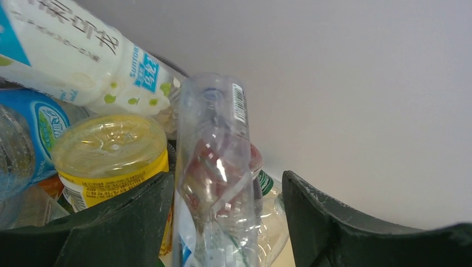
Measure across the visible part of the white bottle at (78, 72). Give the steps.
Actual size ~ 6.0 cm
Edge pixels: (68, 102), (98, 19)
Apparent size = sqrt((98 - 68)**2 + (102 - 19)**2) = 88 px
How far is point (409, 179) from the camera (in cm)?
54.3
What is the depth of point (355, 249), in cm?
5.7
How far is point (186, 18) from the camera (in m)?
0.342
